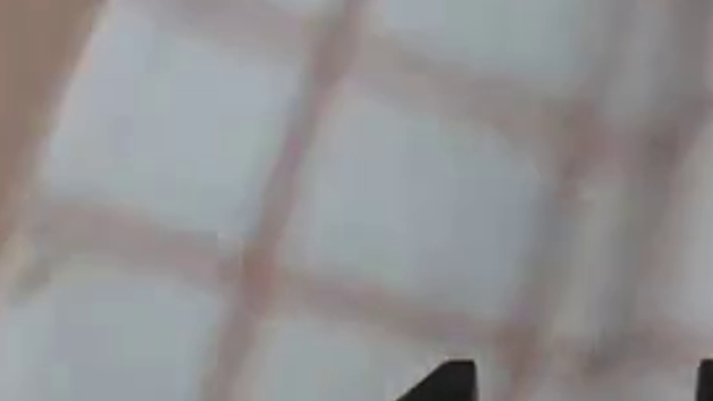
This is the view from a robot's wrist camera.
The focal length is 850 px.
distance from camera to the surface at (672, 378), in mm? approx. 221 mm
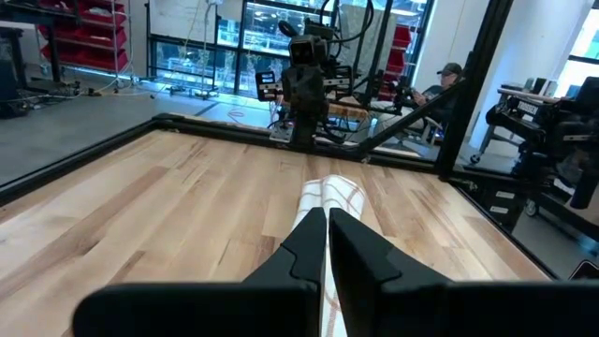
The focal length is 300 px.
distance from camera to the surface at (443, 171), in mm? approx. 769 mm
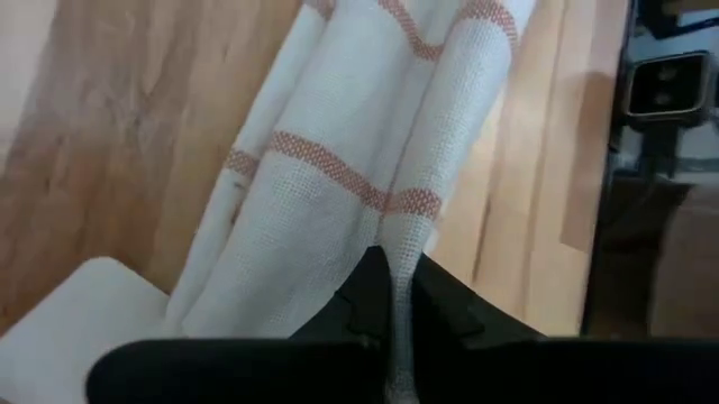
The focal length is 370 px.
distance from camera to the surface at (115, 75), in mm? approx. 93 mm
